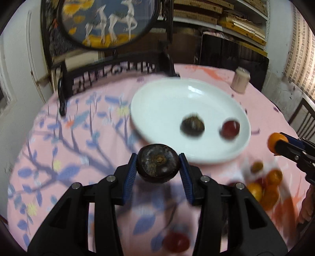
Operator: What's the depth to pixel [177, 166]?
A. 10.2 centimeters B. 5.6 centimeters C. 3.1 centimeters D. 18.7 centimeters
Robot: A
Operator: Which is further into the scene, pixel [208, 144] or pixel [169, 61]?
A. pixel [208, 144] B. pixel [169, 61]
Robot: B
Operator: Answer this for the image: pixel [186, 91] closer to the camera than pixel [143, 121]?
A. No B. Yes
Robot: A
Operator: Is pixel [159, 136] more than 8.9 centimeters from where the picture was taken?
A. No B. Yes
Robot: B
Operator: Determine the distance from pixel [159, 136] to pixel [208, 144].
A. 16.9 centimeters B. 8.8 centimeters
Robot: B
